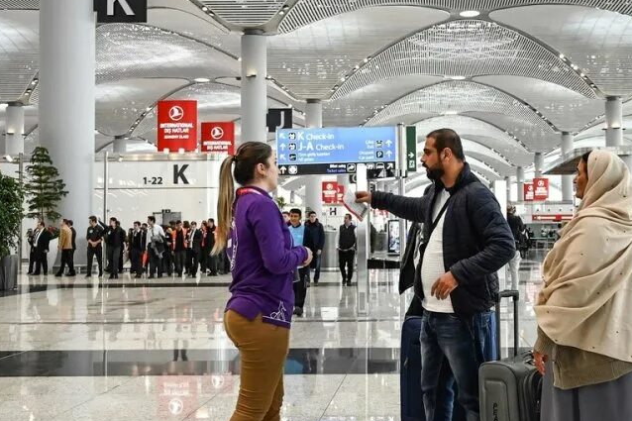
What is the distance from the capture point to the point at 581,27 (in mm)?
37385

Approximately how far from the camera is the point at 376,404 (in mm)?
6279

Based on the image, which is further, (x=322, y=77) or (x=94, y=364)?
(x=322, y=77)

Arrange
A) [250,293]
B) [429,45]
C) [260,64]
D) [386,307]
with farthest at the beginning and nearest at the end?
[429,45]
[260,64]
[386,307]
[250,293]

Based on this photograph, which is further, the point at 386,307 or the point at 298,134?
the point at 298,134

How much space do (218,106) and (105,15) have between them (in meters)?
40.3

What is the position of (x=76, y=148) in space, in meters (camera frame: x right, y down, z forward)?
(-4.60, -1.21, 18.82)

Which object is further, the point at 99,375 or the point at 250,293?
the point at 99,375

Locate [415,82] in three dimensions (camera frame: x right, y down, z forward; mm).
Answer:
(5273, -6767, 50587)

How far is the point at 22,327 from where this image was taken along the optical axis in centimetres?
1143

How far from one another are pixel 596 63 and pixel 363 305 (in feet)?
102

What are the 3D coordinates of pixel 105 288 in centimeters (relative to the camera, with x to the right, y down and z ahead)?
(-401, 148, 1875)

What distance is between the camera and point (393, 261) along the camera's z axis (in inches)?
676

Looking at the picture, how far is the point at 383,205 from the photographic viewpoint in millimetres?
4790

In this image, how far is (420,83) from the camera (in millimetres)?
50731

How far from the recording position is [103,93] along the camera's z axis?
52.2 meters

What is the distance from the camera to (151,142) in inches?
2872

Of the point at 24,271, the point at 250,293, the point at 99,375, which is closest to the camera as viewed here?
the point at 250,293

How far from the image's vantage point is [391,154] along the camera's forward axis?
22230 mm

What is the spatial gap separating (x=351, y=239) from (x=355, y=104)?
3601 cm

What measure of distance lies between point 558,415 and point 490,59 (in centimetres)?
4172

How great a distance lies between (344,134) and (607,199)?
59.7ft

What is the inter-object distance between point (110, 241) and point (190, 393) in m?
15.9
